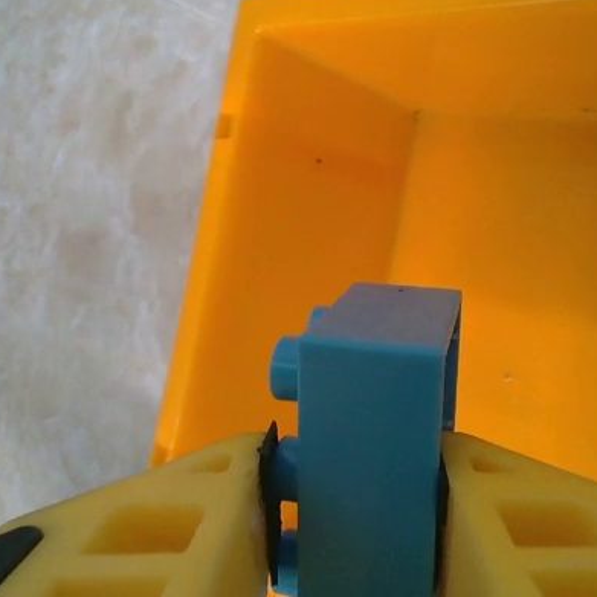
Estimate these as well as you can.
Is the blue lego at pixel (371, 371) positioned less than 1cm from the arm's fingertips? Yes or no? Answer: no
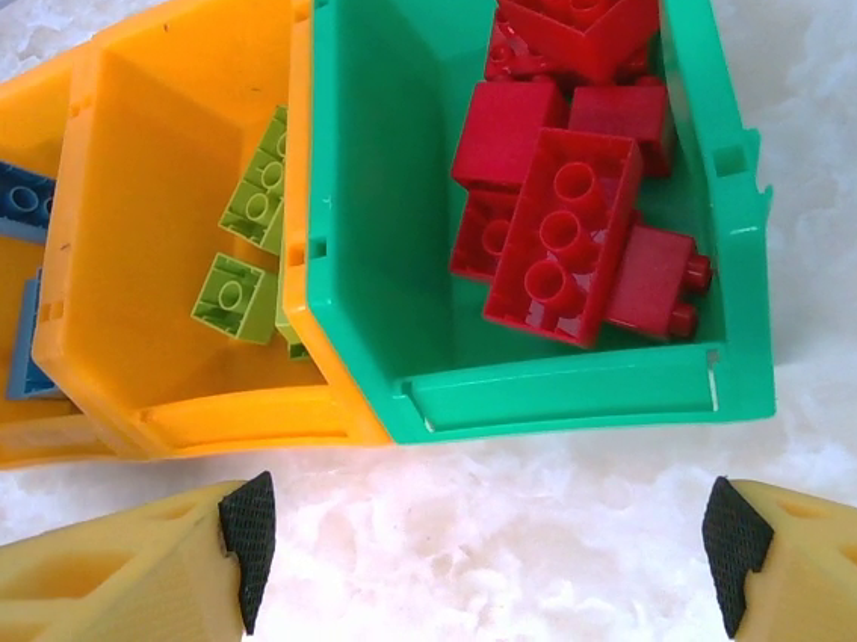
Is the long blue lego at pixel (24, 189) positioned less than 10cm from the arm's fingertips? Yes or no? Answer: no
